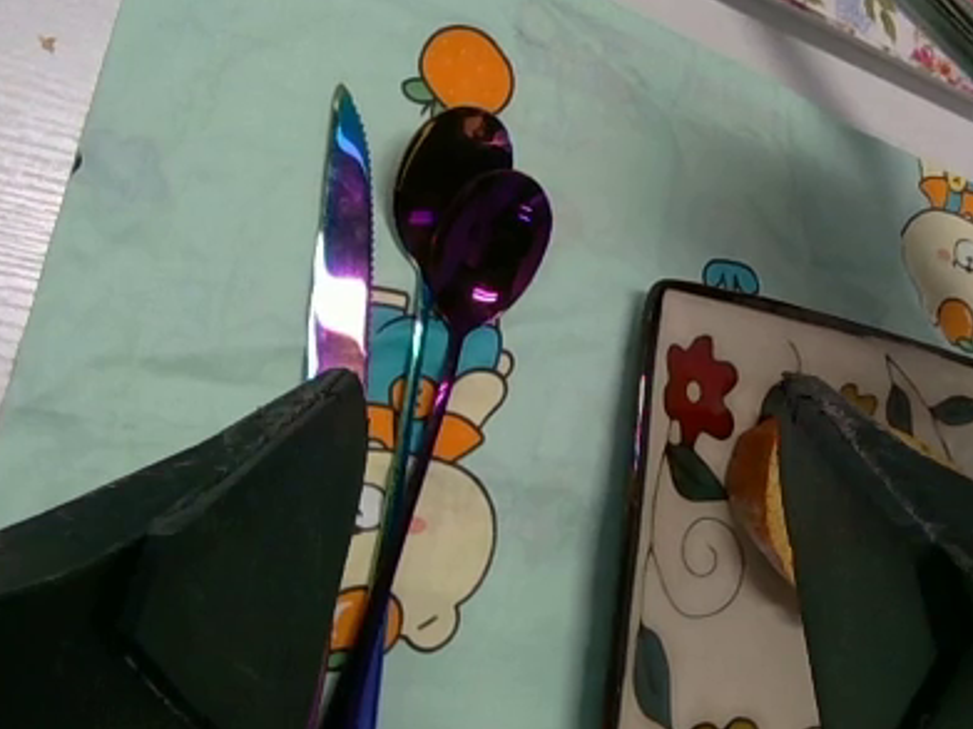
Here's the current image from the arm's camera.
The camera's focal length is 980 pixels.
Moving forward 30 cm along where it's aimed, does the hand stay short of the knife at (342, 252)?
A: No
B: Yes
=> A
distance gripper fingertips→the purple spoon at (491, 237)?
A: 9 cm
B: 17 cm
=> B
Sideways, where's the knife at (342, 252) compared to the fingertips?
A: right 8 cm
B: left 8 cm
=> B
